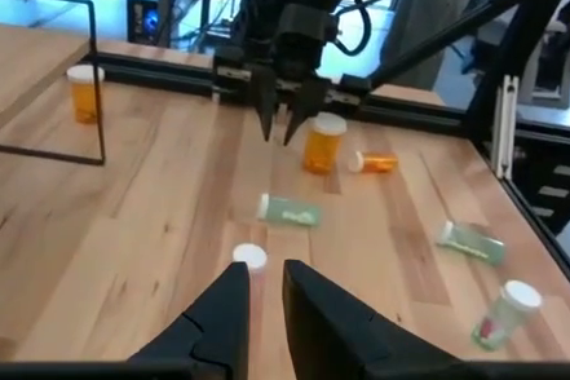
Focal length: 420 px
Counting only the direction the gripper points, the round white cap at column 520, row 294 is ahead of the jaw tips by 0.183 metres.
To be in line with the round white cap at column 520, row 294, the fingertips should slide 0.216 metres right.
